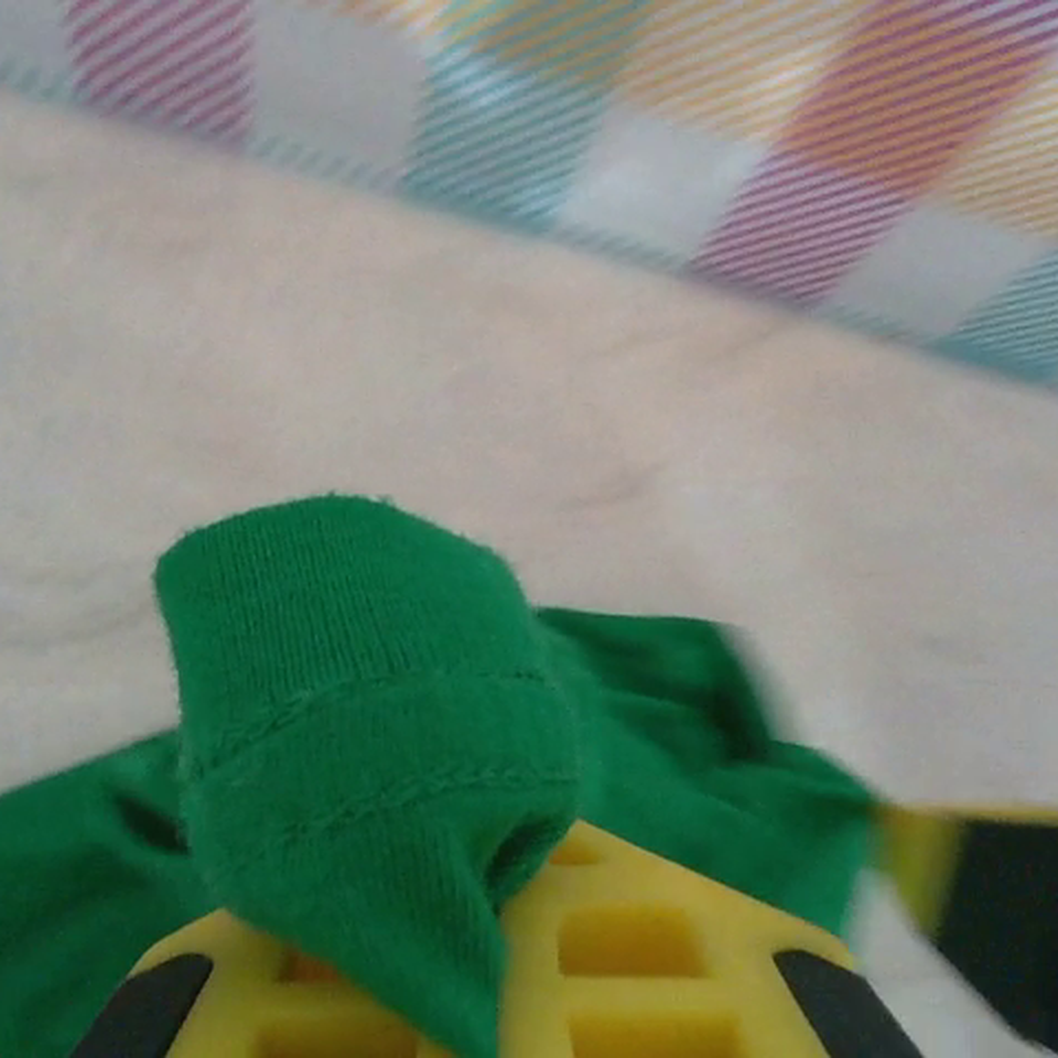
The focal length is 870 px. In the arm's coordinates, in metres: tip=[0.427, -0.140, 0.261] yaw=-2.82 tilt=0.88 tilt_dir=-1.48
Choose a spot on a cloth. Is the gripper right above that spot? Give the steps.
Cloth: at (27, 904)
Going straight down, the gripper lands at: (302, 882)
Gap right in the picture ≈ -0.091 m
Gap up in the picture ≈ -0.007 m
Picture right, in the arm's axes = (cos(yaw), sin(yaw)) = (cos(-2.82), sin(-2.82)) = (-0.949, -0.316)
Picture up, in the arm's axes = (-sin(yaw), cos(yaw)) = (0.316, -0.949)
Move = gap right * picture right + gap up * picture up = -0.091 * (-0.949, -0.316) + (-0.007) * (0.316, -0.949) = (0.084, 0.035) m
Goal = tip + move = (0.427, -0.140) + (0.084, 0.035) = (0.511, -0.105) m
Distance to move = sqrt(0.084^2 + 0.035^2) = 0.091 m
Lined up (within 0.02 m)? 0.091 >= 0.02, so no
